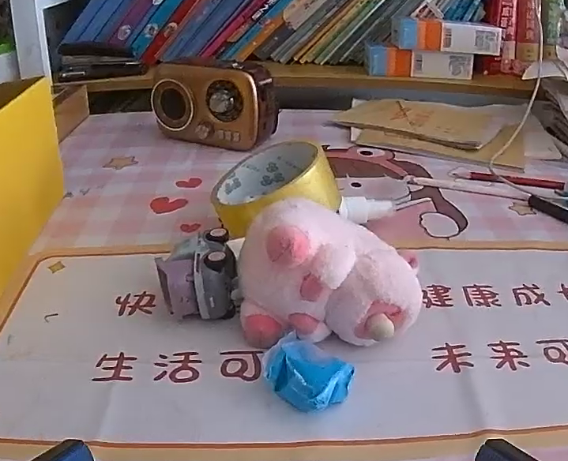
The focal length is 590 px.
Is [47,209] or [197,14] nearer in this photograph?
[47,209]

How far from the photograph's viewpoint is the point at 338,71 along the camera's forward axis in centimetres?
79.3

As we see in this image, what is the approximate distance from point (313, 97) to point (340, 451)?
0.601 meters

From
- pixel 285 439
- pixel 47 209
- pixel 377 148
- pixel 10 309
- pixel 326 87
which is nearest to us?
pixel 285 439

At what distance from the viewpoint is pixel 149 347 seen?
0.342 m

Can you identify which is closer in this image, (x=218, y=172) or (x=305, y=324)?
(x=305, y=324)

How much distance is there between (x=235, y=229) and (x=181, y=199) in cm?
11.7

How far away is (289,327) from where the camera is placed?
1.090ft

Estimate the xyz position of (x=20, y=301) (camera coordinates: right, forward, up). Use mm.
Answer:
(-186, 384, -46)

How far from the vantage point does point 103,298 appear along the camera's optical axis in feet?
1.268

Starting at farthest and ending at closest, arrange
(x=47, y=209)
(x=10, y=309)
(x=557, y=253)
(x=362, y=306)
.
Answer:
1. (x=47, y=209)
2. (x=557, y=253)
3. (x=10, y=309)
4. (x=362, y=306)

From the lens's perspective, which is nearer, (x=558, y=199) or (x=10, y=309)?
(x=10, y=309)

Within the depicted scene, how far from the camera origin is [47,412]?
0.293 m

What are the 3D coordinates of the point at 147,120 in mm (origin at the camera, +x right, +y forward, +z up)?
(-172, 728, 142)

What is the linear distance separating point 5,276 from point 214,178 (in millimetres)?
230

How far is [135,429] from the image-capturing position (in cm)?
28.4

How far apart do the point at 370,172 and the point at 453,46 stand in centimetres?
29.9

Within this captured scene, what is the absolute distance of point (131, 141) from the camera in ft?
2.171

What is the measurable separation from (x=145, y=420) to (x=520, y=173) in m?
0.463

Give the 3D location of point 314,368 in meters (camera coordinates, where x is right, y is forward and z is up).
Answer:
(0.016, 0.291, -0.069)

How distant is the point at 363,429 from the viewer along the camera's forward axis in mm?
285

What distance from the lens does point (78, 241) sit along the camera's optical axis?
1.500ft

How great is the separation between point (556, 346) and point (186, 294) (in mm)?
234
